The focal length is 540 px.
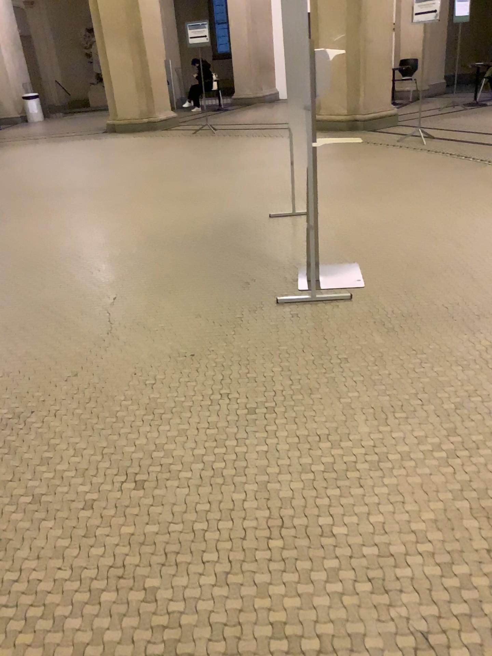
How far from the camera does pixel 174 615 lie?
4.77ft

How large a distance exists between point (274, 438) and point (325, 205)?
325 centimetres

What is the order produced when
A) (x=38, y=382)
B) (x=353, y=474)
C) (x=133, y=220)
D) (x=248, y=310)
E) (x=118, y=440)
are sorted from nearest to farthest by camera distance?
(x=353, y=474), (x=118, y=440), (x=38, y=382), (x=248, y=310), (x=133, y=220)

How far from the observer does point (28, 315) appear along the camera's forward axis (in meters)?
3.33

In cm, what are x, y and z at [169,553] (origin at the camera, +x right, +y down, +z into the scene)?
(-23, 70, 164)

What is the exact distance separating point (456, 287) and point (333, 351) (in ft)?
3.29

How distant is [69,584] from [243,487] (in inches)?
24.1

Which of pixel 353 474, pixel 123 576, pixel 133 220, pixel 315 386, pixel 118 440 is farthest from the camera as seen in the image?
pixel 133 220

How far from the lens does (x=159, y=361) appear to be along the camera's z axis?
8.76 feet

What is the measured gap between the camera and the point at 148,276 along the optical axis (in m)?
3.71

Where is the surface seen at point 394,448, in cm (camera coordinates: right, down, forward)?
(54, 46, 197)

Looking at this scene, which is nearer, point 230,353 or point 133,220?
point 230,353

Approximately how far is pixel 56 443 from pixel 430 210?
3.55m

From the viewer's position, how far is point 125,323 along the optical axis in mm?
3100

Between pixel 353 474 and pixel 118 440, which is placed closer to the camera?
pixel 353 474

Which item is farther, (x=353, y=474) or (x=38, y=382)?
(x=38, y=382)

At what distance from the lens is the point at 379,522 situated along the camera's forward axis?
167 centimetres

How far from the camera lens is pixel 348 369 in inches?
97.0

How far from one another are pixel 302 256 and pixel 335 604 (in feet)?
8.65

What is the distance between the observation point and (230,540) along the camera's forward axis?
5.45ft

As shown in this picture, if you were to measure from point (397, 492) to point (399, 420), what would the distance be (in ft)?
1.27

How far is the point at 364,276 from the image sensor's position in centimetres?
339

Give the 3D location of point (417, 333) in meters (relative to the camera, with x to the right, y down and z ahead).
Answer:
(0.86, 0.06, 2.69)
